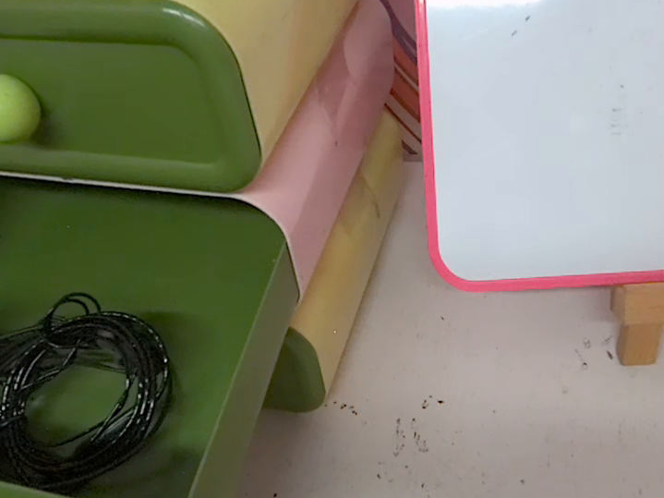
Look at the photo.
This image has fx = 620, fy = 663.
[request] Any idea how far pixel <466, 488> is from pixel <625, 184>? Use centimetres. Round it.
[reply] about 17 centimetres
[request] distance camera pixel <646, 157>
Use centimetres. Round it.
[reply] about 31 centimetres
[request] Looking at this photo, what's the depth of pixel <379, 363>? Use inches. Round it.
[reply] about 15 inches
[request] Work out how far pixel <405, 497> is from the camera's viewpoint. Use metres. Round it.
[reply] about 0.32 metres
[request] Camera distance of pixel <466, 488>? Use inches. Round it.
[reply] about 12 inches
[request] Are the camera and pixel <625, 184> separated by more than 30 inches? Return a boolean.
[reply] false
